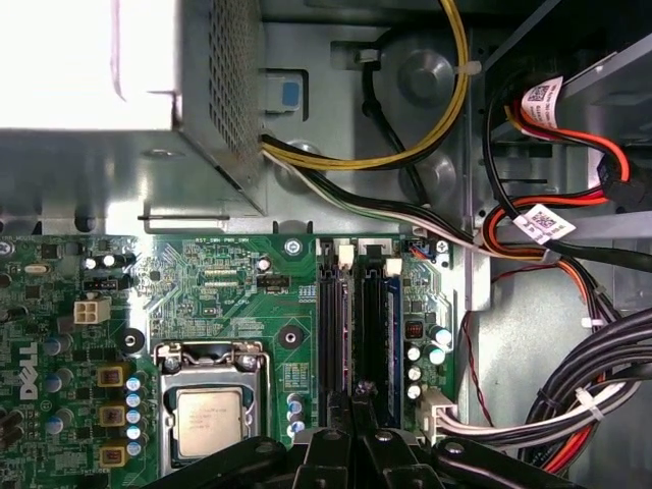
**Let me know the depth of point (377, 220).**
20.3 cm

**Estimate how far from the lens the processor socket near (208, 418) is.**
18.6 cm

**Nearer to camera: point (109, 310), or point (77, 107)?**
point (77, 107)

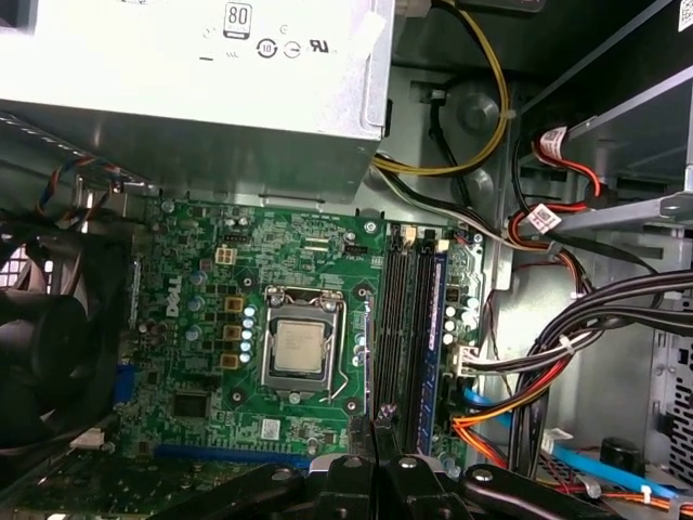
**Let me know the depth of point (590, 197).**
21.9 cm

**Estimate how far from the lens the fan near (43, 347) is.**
16.8 cm

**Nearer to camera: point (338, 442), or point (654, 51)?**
point (654, 51)

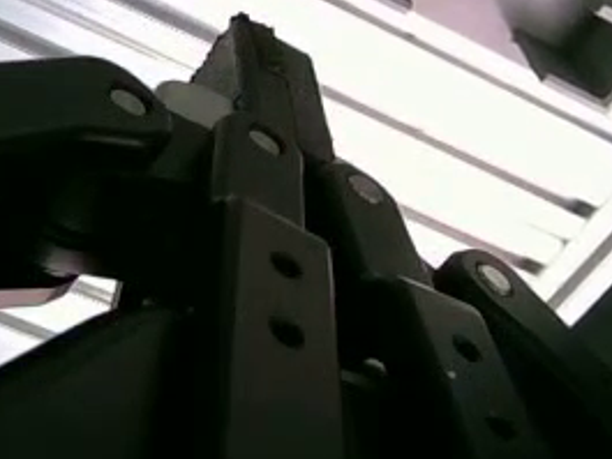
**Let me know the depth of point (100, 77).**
11.1 cm

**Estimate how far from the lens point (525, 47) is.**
38.1 cm

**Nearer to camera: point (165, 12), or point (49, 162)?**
point (49, 162)

